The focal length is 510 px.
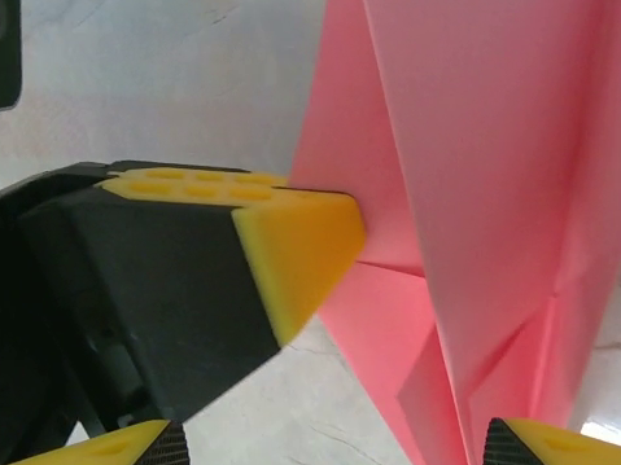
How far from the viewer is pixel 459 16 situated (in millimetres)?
110

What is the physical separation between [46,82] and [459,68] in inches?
10.86

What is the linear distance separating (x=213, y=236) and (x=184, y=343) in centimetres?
2.7

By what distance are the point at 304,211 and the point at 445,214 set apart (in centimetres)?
3.3

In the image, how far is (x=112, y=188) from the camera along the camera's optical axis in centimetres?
11.9

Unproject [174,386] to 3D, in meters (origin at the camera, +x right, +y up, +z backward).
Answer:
(-0.032, -0.036, -0.119)

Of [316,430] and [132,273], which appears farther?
[316,430]

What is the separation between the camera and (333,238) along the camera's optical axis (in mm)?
128

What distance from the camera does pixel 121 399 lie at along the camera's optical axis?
127 mm

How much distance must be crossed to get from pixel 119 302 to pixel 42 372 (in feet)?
0.078

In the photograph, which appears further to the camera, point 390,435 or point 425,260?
point 390,435

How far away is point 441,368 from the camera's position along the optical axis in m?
0.131

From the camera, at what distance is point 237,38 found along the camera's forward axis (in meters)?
0.196

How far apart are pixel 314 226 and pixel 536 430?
0.065 m

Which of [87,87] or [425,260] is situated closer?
[425,260]

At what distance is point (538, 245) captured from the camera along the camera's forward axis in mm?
122

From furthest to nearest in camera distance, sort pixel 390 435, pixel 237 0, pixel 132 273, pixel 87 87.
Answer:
pixel 87 87, pixel 237 0, pixel 390 435, pixel 132 273

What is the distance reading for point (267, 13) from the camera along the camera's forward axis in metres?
0.185

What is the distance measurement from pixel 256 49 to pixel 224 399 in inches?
5.97

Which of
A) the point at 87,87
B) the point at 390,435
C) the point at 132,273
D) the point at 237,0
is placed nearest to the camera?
the point at 132,273

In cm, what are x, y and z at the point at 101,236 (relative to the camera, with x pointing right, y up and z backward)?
(-4.4, -0.1, -10.8)

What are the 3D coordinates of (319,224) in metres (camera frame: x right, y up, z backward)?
(0.002, 0.002, -0.124)

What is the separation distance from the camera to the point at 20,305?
0.362ft
